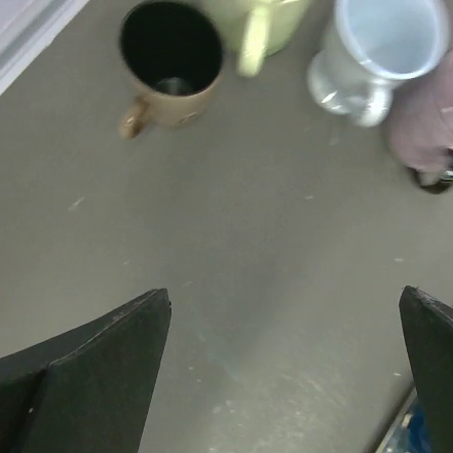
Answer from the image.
Question: The distance from the gripper fingertips to the cream mug near (256,28) is what, in cm? Tell me briefly.
Answer: Approximately 21.5 cm.

